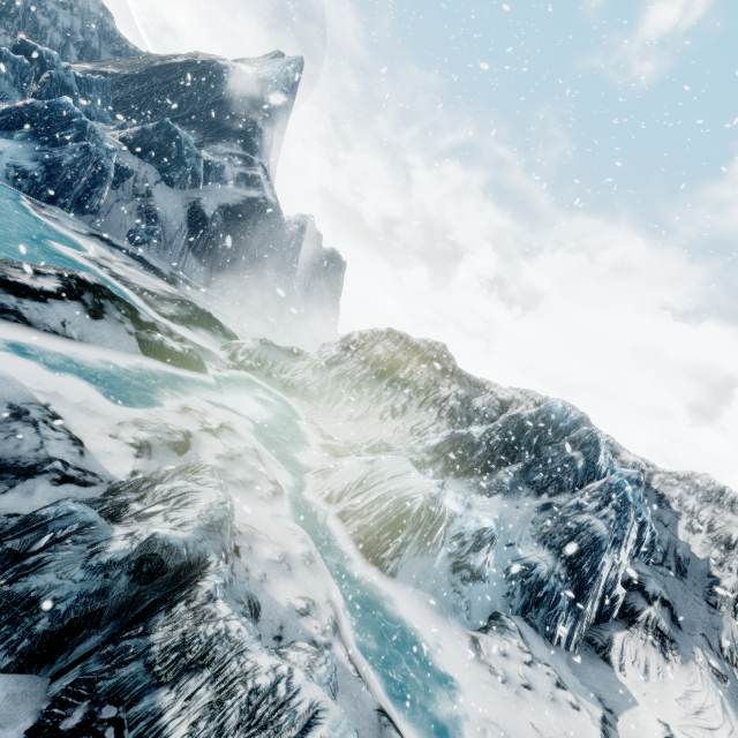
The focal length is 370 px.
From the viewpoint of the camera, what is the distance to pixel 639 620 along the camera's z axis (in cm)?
800

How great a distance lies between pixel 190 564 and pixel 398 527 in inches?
173

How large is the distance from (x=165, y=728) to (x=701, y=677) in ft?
34.6

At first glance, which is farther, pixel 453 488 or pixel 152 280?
pixel 152 280

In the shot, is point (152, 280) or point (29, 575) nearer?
point (29, 575)

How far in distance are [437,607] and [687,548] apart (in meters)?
9.50

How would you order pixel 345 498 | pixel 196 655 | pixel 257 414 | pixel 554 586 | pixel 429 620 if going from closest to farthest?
1. pixel 196 655
2. pixel 429 620
3. pixel 345 498
4. pixel 554 586
5. pixel 257 414

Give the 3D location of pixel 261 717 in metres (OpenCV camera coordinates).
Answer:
(-0.52, 1.68, 1.78)

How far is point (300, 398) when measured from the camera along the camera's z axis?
13609 mm

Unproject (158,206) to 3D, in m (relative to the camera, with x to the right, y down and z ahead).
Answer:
(-16.00, -12.32, 28.06)

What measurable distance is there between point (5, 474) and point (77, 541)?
1664mm

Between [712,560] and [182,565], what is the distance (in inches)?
542

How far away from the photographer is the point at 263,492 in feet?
19.5

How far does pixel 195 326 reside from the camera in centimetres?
1412

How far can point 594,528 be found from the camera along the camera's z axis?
9023 millimetres

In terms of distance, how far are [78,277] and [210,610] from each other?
8.53 m

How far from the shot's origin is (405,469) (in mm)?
7961

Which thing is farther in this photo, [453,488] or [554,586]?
[453,488]

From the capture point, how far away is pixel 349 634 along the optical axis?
4.47m

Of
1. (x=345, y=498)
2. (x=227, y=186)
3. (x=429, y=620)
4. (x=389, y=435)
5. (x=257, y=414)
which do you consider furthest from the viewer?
(x=227, y=186)

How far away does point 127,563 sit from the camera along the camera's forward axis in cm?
226

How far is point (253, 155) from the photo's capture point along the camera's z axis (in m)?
43.3

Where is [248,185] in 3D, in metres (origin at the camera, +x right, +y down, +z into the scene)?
(-12.68, -19.36, 38.84)
